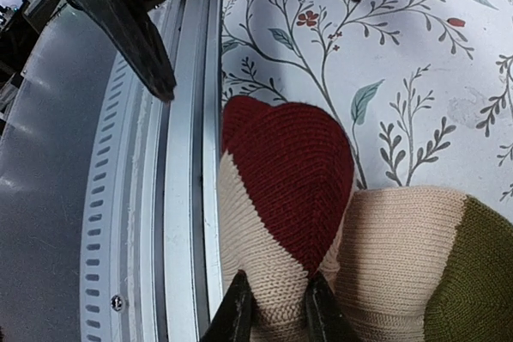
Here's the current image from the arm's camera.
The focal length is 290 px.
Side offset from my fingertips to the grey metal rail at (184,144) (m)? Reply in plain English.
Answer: The arm's lateral step to align the jaws with the grey metal rail at (184,144) is 0.058 meters to the left.
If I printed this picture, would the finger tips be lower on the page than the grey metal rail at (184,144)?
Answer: Yes.
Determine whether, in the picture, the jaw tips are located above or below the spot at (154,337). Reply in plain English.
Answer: The jaw tips appear above the spot at (154,337) in the picture.
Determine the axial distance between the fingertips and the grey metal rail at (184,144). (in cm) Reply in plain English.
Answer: Projected onto the approach axis, the distance from the fingertips to the grey metal rail at (184,144) comes to 9.6 centimeters.
